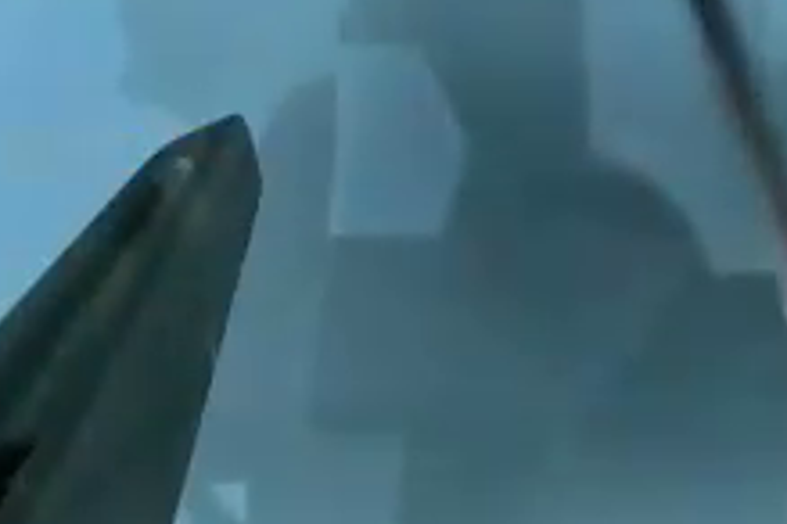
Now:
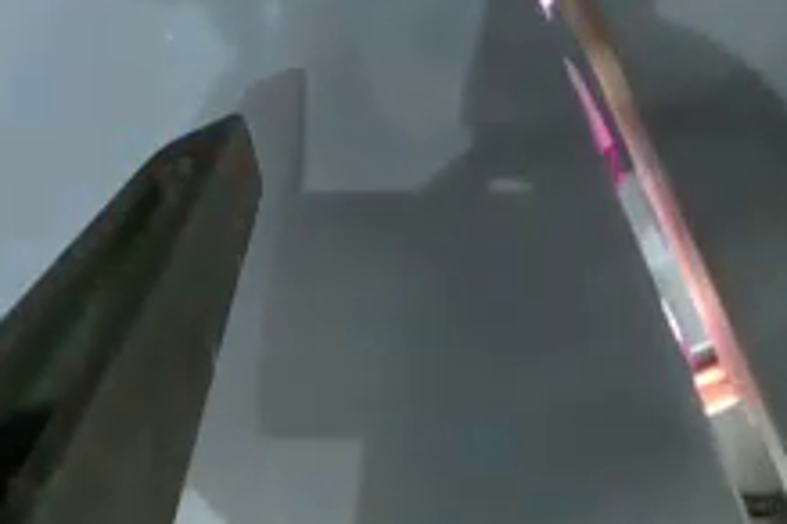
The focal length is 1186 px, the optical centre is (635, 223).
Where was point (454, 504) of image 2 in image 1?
out of view
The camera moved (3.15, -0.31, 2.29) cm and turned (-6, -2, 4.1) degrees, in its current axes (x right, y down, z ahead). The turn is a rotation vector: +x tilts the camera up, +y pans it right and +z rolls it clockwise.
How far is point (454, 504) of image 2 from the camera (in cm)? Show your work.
In image 1: out of view, so can't triangulate
Depth ≈ 15.1 cm
